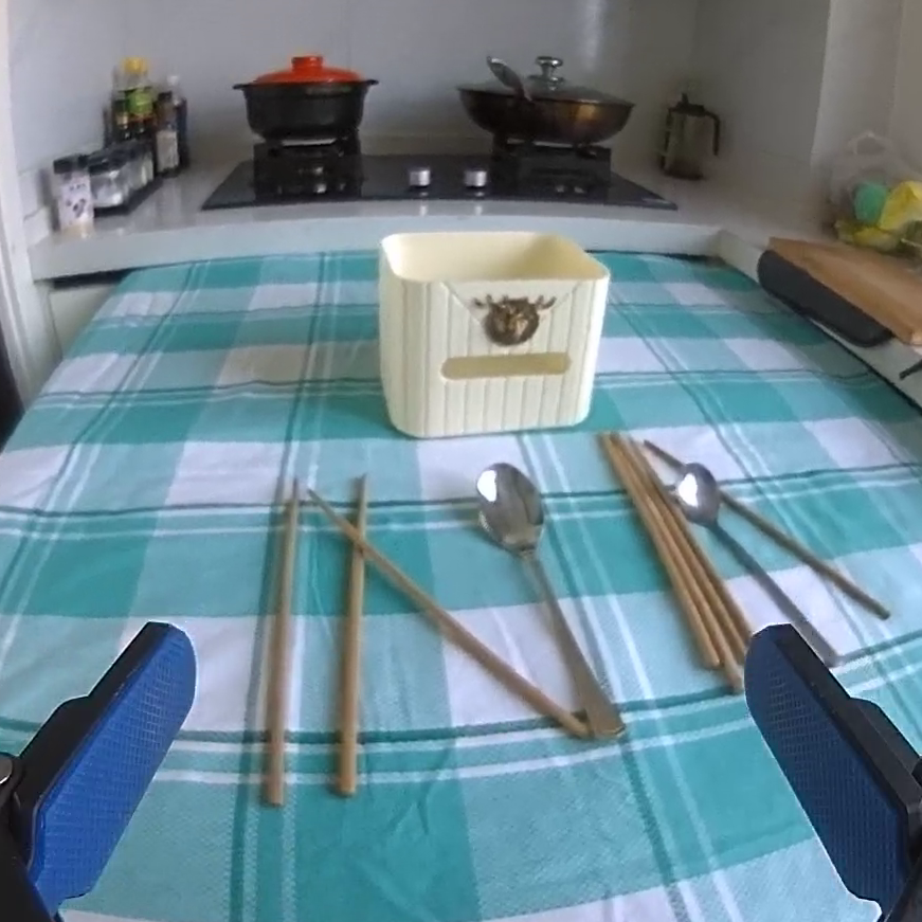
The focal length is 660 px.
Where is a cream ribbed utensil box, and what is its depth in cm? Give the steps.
Pixel: (487, 322)
Endpoints: (380, 335), (600, 335)
Span in pixels = 600 − 380 = 220 px
Actual span ≈ 15.9 cm
Depth = focal length × actual span / span in pixels = 660 × 15.9 / 220 = 47.7 cm
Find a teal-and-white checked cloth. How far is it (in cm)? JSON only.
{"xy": [535, 919], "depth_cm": 20.3}
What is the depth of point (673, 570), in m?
0.373
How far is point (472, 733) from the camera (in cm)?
28.1
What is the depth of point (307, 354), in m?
0.591
